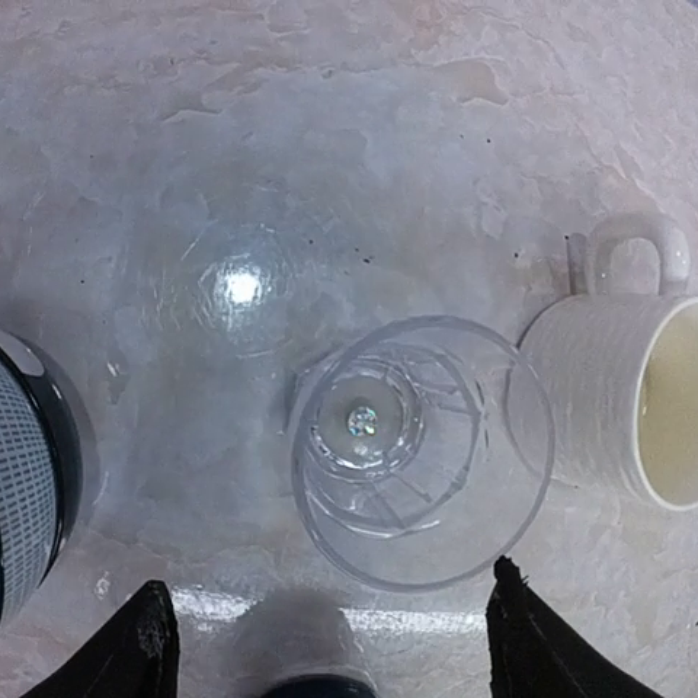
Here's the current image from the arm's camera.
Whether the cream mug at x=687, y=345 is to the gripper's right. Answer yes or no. yes
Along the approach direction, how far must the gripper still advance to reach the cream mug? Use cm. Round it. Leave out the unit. 13
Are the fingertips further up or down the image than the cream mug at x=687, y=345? down
